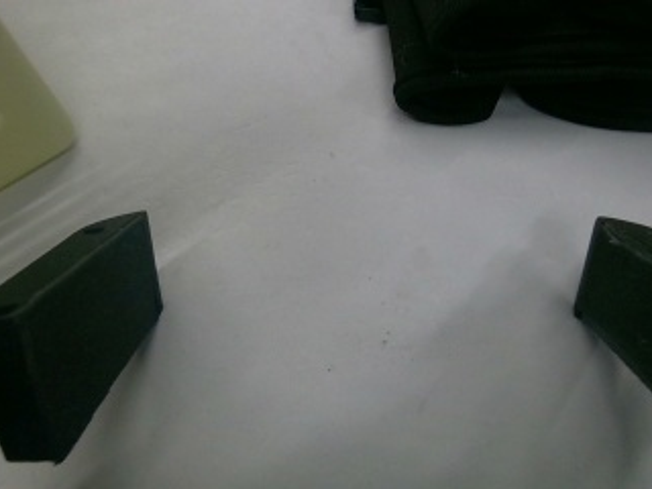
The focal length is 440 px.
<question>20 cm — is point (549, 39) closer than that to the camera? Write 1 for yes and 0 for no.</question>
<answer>1</answer>
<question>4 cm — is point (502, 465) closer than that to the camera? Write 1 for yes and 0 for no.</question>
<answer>0</answer>
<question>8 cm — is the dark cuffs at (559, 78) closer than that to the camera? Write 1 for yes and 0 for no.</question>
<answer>0</answer>
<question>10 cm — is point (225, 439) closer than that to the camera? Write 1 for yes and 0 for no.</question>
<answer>1</answer>
